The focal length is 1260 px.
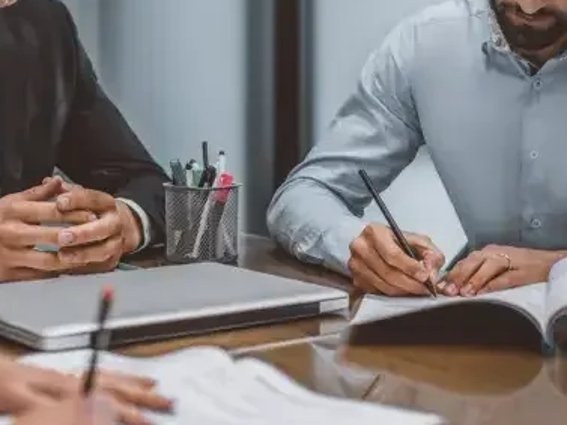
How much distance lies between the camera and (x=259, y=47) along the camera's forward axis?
3.70 m

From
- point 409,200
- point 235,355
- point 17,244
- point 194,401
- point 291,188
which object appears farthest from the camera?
point 409,200

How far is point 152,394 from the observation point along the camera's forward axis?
1009mm

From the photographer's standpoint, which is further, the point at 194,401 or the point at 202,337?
the point at 202,337

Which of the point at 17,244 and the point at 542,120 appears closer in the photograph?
the point at 17,244

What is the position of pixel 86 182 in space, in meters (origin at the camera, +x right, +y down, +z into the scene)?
(-0.37, -0.06, 2.35)

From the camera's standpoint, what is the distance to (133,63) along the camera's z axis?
3594mm

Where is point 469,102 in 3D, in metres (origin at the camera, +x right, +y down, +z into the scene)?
(0.33, -0.20, 2.25)

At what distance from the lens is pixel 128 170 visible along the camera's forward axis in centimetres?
231

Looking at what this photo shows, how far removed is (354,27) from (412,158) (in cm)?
127

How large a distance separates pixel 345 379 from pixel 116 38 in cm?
253

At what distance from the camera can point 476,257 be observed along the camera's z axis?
1.56 meters

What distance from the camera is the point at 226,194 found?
175cm

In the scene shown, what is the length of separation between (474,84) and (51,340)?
1.22 metres

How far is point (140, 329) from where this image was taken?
4.22 feet

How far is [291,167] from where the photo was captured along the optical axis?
363cm

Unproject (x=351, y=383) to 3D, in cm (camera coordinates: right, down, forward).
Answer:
(6, 15, 114)

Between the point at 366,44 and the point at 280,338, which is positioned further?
the point at 366,44

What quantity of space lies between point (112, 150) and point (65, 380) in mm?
1350

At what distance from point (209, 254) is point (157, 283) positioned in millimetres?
298

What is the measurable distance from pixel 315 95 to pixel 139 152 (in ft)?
4.57

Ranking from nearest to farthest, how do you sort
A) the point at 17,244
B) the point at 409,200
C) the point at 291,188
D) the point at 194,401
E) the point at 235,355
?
1. the point at 194,401
2. the point at 235,355
3. the point at 17,244
4. the point at 291,188
5. the point at 409,200

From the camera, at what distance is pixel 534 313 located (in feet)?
4.19
